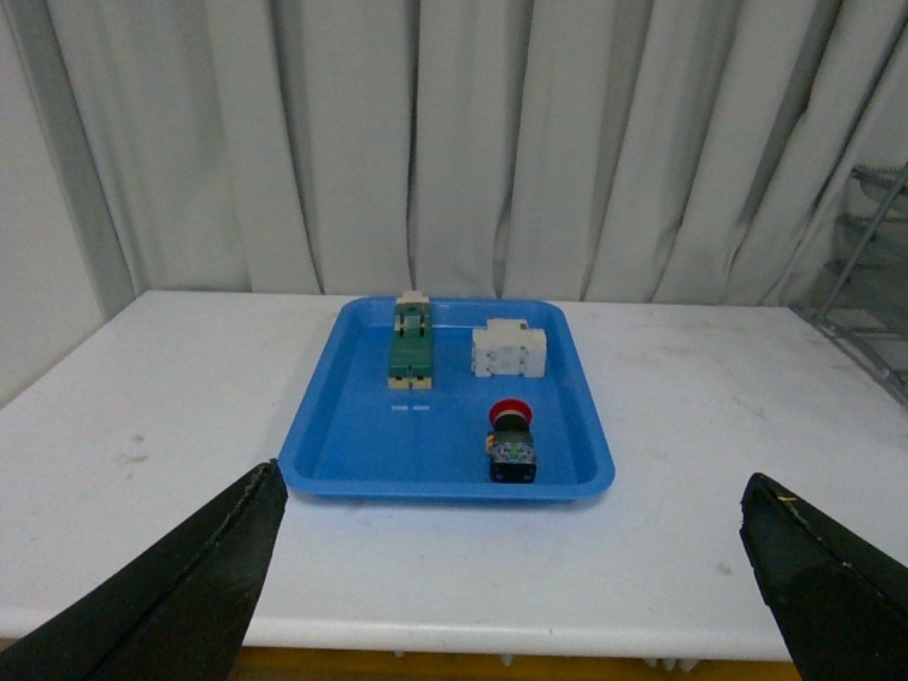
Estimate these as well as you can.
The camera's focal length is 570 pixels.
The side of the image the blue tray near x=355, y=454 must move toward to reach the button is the right.
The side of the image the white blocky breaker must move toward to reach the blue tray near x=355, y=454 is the left.
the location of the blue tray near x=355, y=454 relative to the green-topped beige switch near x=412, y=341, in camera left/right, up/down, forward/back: 4.2 cm to the left, 10.1 cm down and 10.5 cm back
